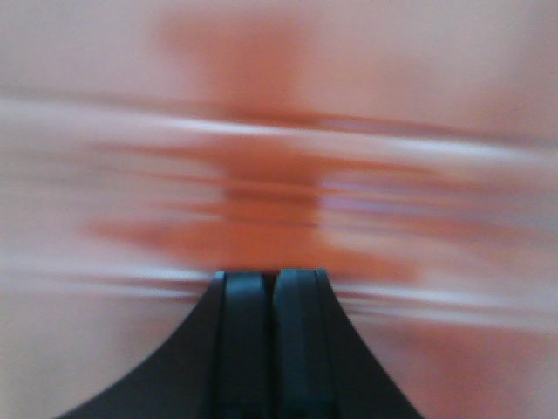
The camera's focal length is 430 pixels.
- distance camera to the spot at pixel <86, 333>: 5.4 in
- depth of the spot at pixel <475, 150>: 5.0 in
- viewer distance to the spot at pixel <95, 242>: 5.1 in
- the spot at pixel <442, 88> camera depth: 4.8 in
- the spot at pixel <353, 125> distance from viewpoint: 4.9 in
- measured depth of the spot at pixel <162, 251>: 5.2 in
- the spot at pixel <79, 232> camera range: 5.1 in
